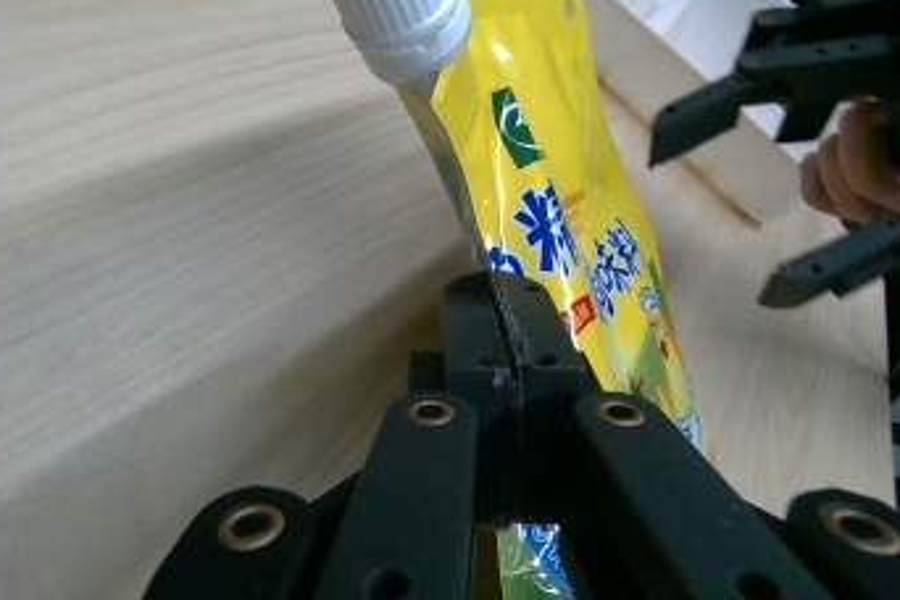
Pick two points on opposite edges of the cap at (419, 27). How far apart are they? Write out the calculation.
Actual span ≈ 2.0 cm
Endpoints: (346, 27), (467, 27)
Span in pixels = 467 - 346 = 121 px
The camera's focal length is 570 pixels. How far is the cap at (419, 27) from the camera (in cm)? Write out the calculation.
Depth = focal length × actual span / span in pixels = 570 × 2.0 / 121 = 9.4 cm
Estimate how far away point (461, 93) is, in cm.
11.4
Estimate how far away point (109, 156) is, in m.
0.18
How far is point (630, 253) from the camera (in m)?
0.18
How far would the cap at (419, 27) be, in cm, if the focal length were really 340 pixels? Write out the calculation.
Depth = focal length × actual span / span in pixels = 340 × 2.0 / 121 = 5.6 cm
